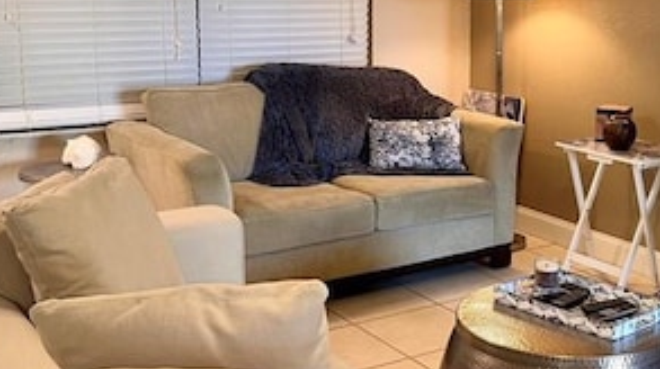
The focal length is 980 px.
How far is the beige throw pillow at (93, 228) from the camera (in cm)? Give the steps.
Edges: (25, 272), (158, 214)
True size ≈ 29.6 cm
Size in pixels = √((158 − 25)² + (272 − 214)²) = 145 px
Depth = focal length × true size ÷ size in pixels = 980 × 29.6 ÷ 145 = 200.1 cm
